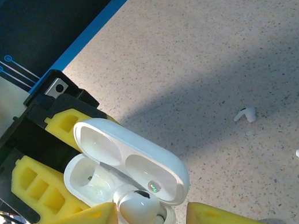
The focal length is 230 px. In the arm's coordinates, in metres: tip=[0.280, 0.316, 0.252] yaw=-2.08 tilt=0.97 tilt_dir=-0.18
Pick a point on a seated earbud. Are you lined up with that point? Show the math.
Seated earbud: at (138, 211)
Spot straight below the gripper: (167, 217)
Offset right in the picture ≈ -0.009 m
Offset up in the picture ≈ 0.001 m
Picture right, in the arm's axes = (cos(yaw), sin(yaw)) = (cos(-2.08), sin(-2.08)) = (-0.487, -0.873)
Picture up, in the arm's axes = (-sin(yaw), cos(yaw)) = (0.873, -0.487)
Move = offset right · picture right + offset up · picture up = -0.009 · (-0.487, -0.873) + 0.001 · (0.873, -0.487) = (0.005, 0.007) m
New position = tip + move = (0.280, 0.316) + (0.005, 0.007) = (0.285, 0.323) m
Distance to move = √(0.005² + 0.007²) = 0.009 m
Lined up (within 0.02 m)? 0.009 < 0.02, so yes
